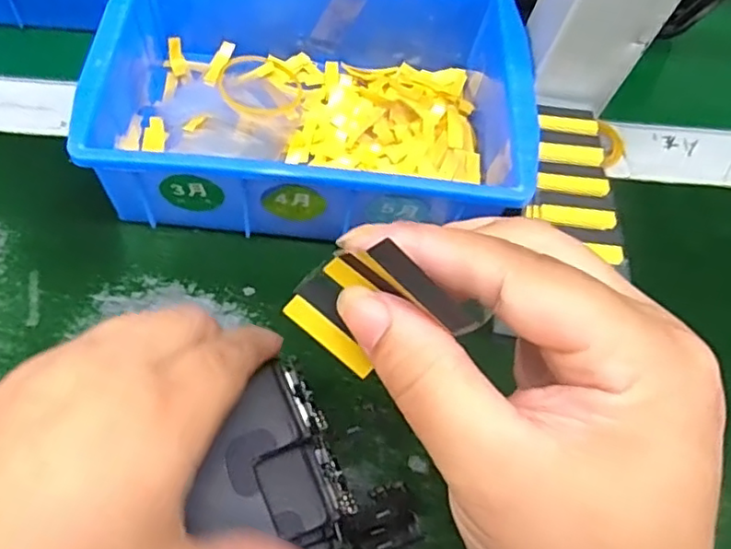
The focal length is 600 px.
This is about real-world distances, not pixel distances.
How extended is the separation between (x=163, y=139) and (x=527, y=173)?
0.18 meters

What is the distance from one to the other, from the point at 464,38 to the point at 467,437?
259 millimetres

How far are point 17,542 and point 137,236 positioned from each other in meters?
0.18

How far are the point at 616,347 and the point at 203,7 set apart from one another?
287 mm

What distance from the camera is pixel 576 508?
13.2 centimetres

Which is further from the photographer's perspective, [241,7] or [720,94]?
[720,94]

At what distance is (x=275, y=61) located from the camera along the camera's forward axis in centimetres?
33.6

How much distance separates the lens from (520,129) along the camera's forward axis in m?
0.27

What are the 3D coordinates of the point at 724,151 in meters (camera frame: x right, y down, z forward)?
(0.204, -0.072, 0.370)

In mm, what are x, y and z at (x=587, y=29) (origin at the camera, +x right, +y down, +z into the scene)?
(93, -104, 262)

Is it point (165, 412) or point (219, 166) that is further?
point (219, 166)

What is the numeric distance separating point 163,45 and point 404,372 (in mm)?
269

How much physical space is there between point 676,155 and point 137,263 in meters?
0.30

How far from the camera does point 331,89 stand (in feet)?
1.09

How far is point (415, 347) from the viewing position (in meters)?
0.14

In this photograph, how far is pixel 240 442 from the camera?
0.20 metres

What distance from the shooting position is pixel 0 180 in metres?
0.29

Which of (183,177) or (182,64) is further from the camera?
(182,64)

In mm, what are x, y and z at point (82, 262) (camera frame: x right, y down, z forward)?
(-138, -6, 279)

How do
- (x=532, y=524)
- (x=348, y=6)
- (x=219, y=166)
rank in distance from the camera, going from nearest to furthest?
1. (x=532, y=524)
2. (x=219, y=166)
3. (x=348, y=6)

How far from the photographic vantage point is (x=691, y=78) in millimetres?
1785

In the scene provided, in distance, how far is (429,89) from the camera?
1.112ft

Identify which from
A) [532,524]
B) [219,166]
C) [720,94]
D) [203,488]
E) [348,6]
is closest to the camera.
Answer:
[532,524]
